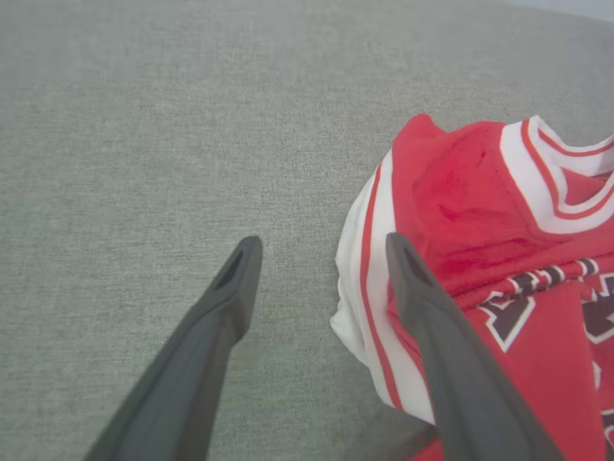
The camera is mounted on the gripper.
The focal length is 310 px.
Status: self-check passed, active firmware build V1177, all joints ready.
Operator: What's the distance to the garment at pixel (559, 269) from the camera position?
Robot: Around 13.4 centimeters.
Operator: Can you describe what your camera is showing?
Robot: A red garment with white and black trim lies on a grey fabric-like surface, with two dark gripper fingers in the foreground.
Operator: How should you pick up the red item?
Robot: Pinch a fold of the fabric gently.
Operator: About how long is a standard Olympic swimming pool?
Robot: An Olympic swimming pool is 50 metres long.
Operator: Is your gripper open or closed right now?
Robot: My gripper is open.
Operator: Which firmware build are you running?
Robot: Build V1177.
